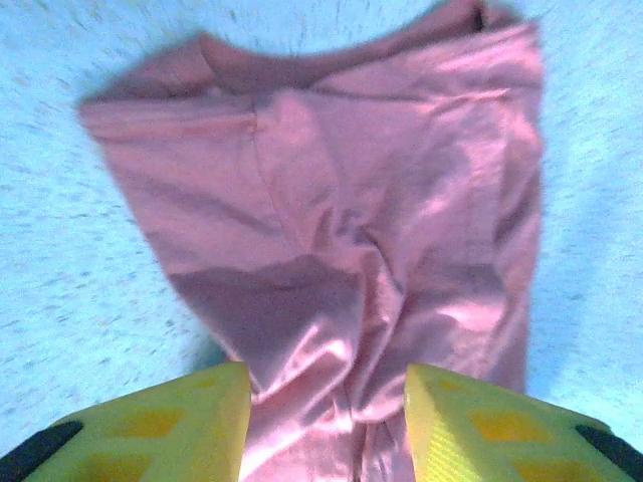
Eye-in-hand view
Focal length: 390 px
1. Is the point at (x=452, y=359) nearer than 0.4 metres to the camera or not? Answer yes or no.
yes
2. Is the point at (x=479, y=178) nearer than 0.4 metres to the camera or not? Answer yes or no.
yes
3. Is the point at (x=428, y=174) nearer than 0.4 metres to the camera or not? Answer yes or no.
yes
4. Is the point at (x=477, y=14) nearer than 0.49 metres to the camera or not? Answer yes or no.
yes
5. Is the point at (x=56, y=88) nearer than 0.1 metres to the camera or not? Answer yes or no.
no
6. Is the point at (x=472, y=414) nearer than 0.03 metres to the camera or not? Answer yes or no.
no
